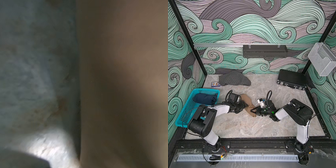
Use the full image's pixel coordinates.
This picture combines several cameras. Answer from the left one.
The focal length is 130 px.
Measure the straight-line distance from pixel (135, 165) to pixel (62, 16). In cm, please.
Approx. 9.3 centimetres.
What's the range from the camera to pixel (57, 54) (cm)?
Approx. 8.3 centimetres.
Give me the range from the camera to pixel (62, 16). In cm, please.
Approx. 8.1 centimetres.
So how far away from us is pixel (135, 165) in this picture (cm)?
Approx. 7.4 centimetres.
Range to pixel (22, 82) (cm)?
Approx. 7.6 centimetres.
